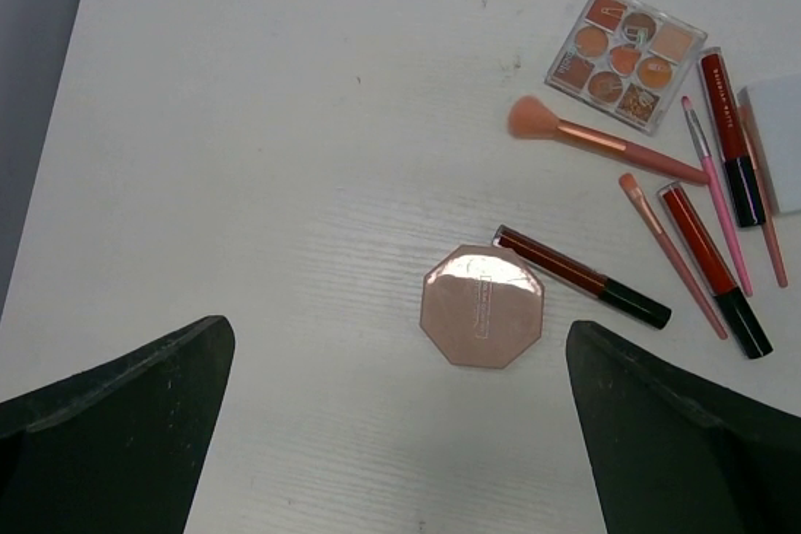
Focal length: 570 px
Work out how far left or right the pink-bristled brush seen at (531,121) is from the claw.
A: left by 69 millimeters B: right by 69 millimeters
B
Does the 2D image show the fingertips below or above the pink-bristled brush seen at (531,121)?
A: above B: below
B
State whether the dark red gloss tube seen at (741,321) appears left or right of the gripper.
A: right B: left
A
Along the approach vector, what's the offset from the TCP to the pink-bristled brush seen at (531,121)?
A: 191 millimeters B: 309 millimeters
A
